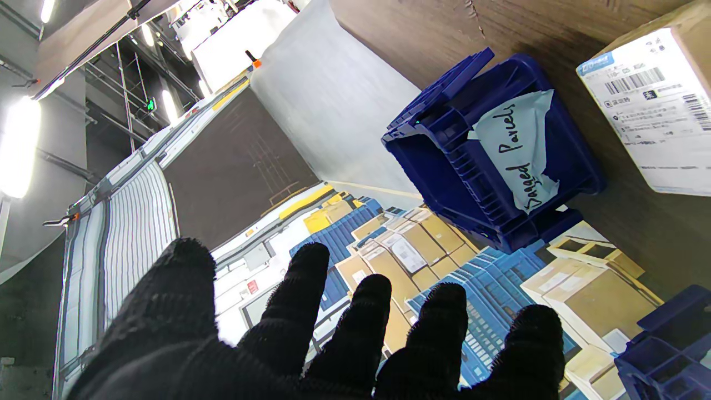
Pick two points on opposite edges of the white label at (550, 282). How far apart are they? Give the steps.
Physical size ~ 5.1 cm
Edge pixels: (540, 291), (564, 273)
Apparent size = sqrt((564 - 540)**2 + (291 - 273)**2) = 30 px
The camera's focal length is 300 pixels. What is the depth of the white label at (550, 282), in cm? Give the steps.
Distance from the camera = focal length * physical size / apparent size = 300 * 5.1 / 30 = 51.0 cm
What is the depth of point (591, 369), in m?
0.427
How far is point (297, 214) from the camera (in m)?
0.704
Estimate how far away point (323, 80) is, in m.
0.866
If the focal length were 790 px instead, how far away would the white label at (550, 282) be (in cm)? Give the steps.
Distance from the camera = focal length * physical size / apparent size = 790 * 5.1 / 30 = 134.3 cm
